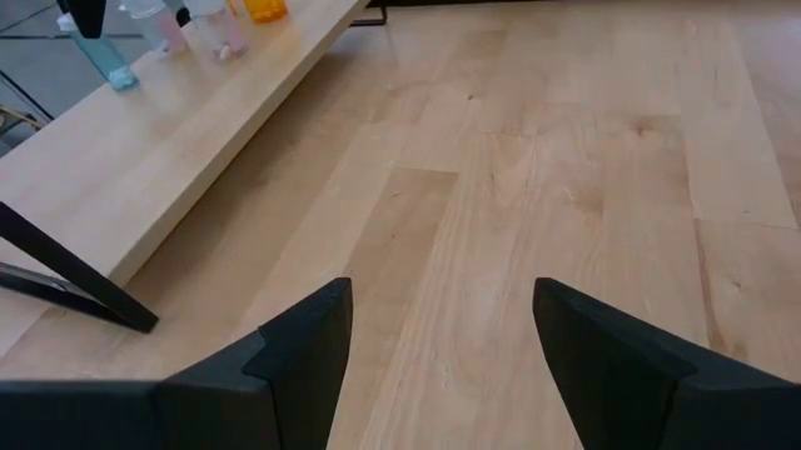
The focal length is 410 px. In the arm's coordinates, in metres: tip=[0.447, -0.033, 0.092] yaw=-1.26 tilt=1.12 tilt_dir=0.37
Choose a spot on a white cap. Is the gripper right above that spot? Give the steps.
White cap: at (65, 20)
Going straight down, the gripper lands at: (455, 422)
Error right in the picture ≈ -0.264 m
Error up in the picture ≈ 0.260 m
Picture right, in the arm's axes = (cos(yaw), sin(yaw)) = (cos(-1.26), sin(-1.26)) = (0.306, -0.952)
Picture up, in the arm's axes = (-sin(yaw), cos(yaw)) = (0.952, 0.306)
Move = error right × picture right + error up × picture up = -0.264 × (0.306, -0.952) + 0.260 × (0.952, 0.306) = (0.167, 0.331) m
New position = tip + move = (0.447, -0.033) + (0.167, 0.331) = (0.614, 0.298) m
Length of the move = √(0.167² + 0.331²) = 0.371 m
Lined up (within 0.02 m)? 0.371 ≥ 0.02, so no
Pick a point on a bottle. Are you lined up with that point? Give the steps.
Bottle: at (98, 49)
Going straight down, the gripper lands at: (455, 422)
Error right in the picture ≈ -0.256 m
Error up in the picture ≈ 0.262 m
Picture right, in the arm's axes = (cos(yaw), sin(yaw)) = (cos(-1.26), sin(-1.26)) = (0.306, -0.952)
Picture up, in the arm's axes = (-sin(yaw), cos(yaw)) = (0.952, 0.306)
Move = error right × picture right + error up × picture up = -0.256 × (0.306, -0.952) + 0.262 × (0.952, 0.306) = (0.171, 0.324) m
New position = tip + move = (0.447, -0.033) + (0.171, 0.324) = (0.618, 0.291) m
Length of the move = √(0.171² + 0.324²) = 0.366 m
Lined up (within 0.02 m)? 0.366 ≥ 0.02, so no
